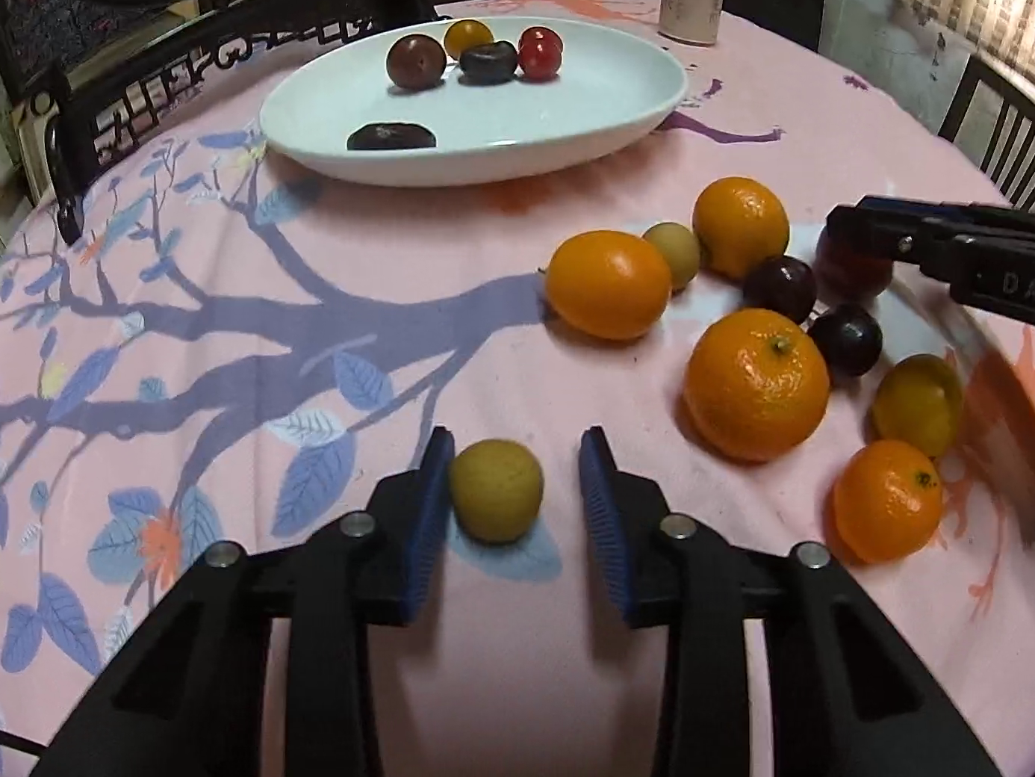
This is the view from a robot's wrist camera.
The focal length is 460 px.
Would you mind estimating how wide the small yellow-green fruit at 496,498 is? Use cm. 2.3
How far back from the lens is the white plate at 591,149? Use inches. 7.1
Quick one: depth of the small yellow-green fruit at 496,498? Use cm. 10.4
